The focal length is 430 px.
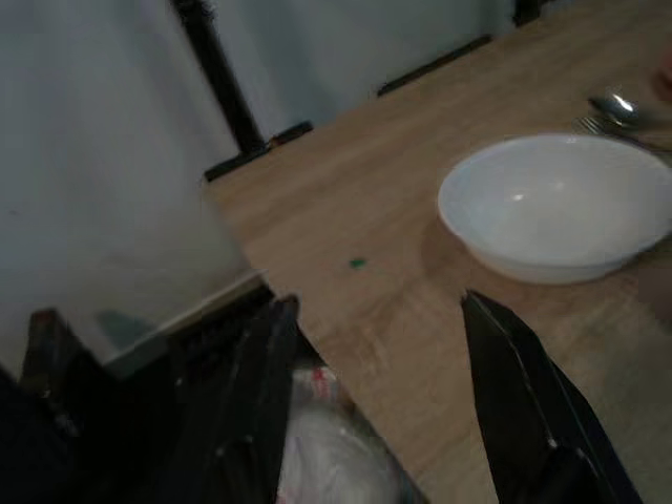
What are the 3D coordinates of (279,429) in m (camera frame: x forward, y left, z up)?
(0.080, 0.011, -0.034)

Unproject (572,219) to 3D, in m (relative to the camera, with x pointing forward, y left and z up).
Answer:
(0.324, -0.177, 0.022)

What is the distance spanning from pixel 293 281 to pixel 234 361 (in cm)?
28.4

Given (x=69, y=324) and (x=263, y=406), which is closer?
(x=263, y=406)

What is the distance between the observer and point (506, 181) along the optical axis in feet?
1.15

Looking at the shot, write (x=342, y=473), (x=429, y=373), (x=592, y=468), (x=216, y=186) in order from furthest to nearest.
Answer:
(x=342, y=473), (x=216, y=186), (x=429, y=373), (x=592, y=468)

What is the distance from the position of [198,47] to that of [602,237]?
760 millimetres

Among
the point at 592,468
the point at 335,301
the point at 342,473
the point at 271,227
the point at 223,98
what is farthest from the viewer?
the point at 223,98

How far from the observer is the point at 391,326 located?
0.30 metres

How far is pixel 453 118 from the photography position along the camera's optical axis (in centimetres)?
50.9

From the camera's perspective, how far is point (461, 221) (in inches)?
12.62

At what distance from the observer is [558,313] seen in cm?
27.1

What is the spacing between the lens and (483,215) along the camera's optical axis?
0.34 meters

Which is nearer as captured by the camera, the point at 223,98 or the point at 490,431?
the point at 490,431

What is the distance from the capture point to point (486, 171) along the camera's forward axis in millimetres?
352

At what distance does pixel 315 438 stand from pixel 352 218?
0.47 meters

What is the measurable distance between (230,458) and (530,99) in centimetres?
53.7

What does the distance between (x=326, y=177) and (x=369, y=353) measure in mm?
245

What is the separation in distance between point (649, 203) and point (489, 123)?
22.4 centimetres

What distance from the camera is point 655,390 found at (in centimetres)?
22.0

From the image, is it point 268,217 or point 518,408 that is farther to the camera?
point 268,217

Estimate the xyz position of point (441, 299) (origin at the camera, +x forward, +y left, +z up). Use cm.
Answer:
(30.6, -7.3, -3.6)

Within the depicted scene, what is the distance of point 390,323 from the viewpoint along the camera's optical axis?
11.88 inches
